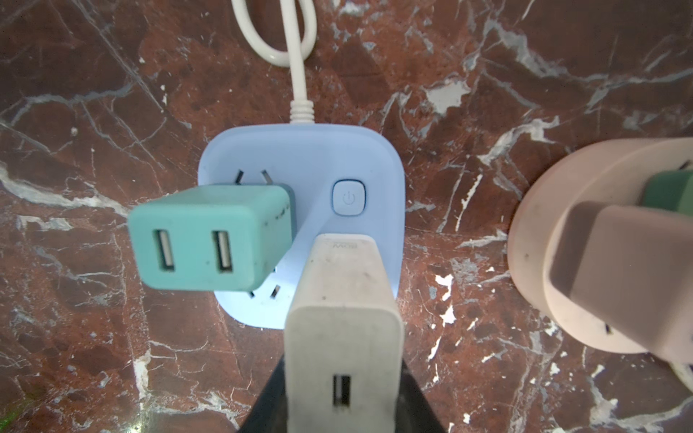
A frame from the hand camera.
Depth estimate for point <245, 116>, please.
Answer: Roughly 135 mm.
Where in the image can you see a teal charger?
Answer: <209, 240>
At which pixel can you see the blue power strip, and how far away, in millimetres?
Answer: <338, 157>, 109 mm
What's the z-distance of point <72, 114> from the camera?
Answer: Approximately 139 mm.
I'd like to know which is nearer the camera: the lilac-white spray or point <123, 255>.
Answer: I can't spot any lilac-white spray.
